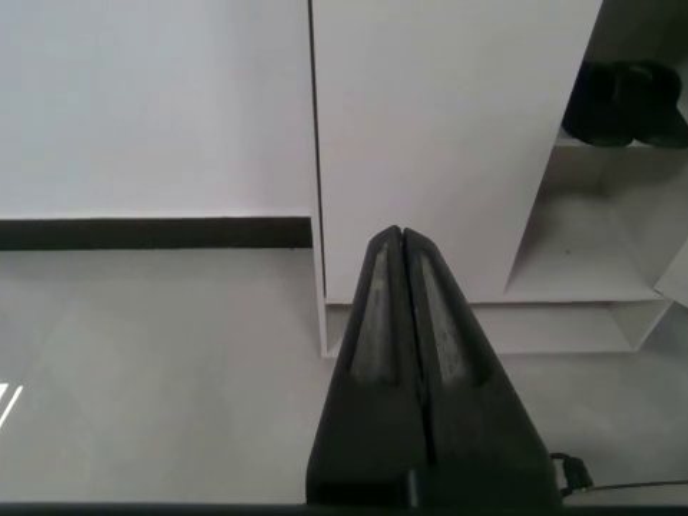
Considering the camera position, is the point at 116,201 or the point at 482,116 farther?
the point at 116,201

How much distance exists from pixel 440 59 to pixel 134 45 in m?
0.454

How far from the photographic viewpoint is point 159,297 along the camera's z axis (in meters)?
0.791

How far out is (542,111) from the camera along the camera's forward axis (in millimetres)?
435

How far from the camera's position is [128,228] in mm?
844

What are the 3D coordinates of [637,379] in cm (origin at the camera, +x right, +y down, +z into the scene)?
(44.2, 18.3, 68.0)

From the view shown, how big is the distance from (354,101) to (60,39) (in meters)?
0.466

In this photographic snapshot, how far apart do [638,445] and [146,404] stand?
67.3cm

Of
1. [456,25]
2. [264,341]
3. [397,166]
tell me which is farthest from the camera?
[264,341]

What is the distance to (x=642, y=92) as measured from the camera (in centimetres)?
56.3

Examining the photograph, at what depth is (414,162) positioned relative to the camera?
46.6 cm

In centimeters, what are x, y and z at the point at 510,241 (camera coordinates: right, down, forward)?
(19.7, -1.9, 54.6)

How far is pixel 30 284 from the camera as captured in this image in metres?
0.810

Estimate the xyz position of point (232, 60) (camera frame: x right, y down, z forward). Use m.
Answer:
(-0.155, -0.274, 0.658)

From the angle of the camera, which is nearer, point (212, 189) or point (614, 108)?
point (614, 108)

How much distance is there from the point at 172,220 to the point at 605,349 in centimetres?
74.8

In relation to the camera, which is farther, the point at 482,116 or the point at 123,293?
the point at 123,293

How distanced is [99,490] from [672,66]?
92.3 centimetres

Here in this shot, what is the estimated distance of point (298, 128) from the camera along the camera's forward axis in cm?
72.3

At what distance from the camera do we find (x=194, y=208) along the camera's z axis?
0.826 m

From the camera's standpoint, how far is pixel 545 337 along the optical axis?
711mm

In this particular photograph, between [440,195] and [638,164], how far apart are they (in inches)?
16.10

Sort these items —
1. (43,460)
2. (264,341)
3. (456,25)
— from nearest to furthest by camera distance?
1. (456,25)
2. (43,460)
3. (264,341)
